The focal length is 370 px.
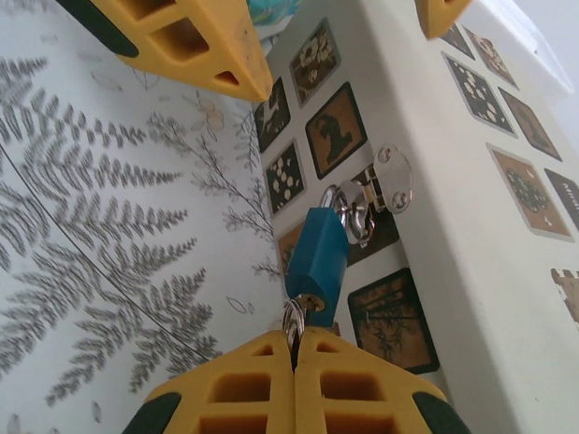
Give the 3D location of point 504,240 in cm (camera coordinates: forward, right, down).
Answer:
(10.7, 6.3, 0.7)

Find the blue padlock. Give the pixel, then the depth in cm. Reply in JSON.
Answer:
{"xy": [316, 254], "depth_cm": 9.7}

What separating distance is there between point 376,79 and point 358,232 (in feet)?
0.174

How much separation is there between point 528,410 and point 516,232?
0.055 metres

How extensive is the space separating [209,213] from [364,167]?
6.9cm

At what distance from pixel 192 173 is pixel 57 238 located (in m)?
0.059

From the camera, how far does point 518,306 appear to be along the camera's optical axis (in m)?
0.095

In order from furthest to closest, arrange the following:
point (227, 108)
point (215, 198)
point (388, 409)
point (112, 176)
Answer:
point (227, 108)
point (215, 198)
point (112, 176)
point (388, 409)

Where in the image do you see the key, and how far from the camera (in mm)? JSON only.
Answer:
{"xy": [294, 325], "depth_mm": 89}

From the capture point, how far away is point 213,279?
0.144 metres

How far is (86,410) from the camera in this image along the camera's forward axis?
0.339ft

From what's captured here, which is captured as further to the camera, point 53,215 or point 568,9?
point 568,9

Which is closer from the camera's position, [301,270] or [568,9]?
[301,270]

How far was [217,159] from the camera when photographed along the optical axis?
0.568 feet

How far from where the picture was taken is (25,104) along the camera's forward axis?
0.133m

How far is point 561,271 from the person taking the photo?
119 mm

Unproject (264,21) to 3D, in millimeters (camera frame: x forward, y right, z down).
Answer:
(196, -13, -105)

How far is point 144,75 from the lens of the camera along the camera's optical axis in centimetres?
17.1

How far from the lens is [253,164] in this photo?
185 millimetres
